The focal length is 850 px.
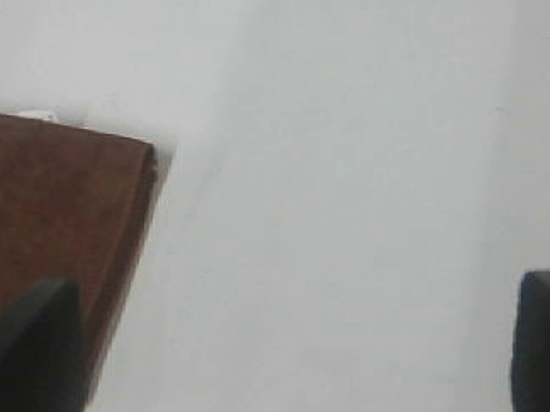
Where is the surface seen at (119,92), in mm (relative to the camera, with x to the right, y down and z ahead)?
(-98, -72, 533)

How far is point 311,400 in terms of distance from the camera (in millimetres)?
444

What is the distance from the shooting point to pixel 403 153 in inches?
19.26

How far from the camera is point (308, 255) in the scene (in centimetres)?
47.4

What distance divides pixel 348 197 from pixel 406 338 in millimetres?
85

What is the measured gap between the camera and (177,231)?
0.490 meters

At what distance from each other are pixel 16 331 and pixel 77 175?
399 millimetres

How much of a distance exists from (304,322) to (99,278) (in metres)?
0.112

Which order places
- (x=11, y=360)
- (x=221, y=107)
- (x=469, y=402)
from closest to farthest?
(x=11, y=360), (x=469, y=402), (x=221, y=107)

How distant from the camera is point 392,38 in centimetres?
52.1

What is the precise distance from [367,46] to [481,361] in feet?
0.659

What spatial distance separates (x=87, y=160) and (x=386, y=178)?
0.172 m

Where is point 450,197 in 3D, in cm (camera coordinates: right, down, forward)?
(9.8, -0.5, 47.5)

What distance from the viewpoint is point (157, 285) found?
1.572 ft

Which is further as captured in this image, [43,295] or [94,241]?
[94,241]

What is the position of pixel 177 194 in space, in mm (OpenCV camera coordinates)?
(-57, -7, 499)

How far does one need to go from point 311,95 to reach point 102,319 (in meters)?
0.177

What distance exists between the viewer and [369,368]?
17.54 inches

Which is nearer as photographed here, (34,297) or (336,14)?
(34,297)

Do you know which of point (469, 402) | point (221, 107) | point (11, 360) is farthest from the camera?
point (221, 107)

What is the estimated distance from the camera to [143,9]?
21.89 inches

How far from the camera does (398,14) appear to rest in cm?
52.7

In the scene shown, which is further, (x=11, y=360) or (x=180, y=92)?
(x=180, y=92)
